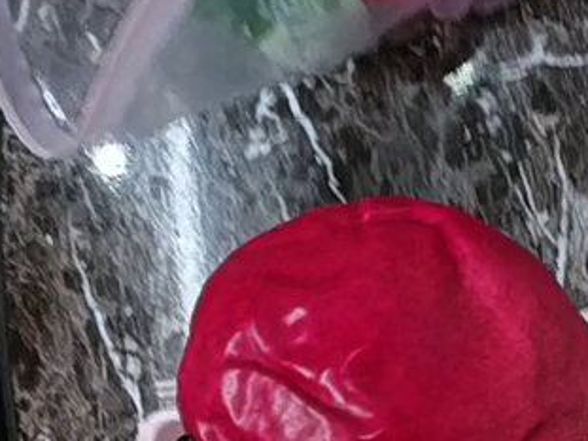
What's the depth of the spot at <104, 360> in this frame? 15.1in
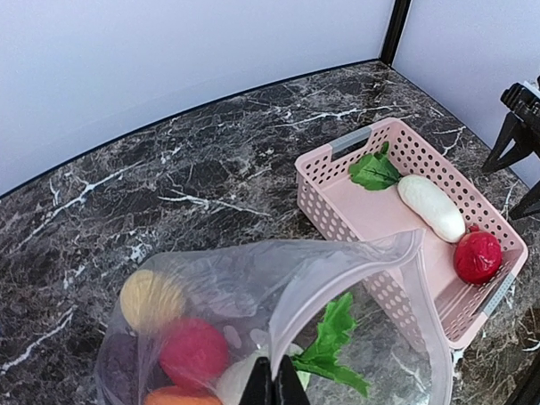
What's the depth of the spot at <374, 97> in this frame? 24.4in
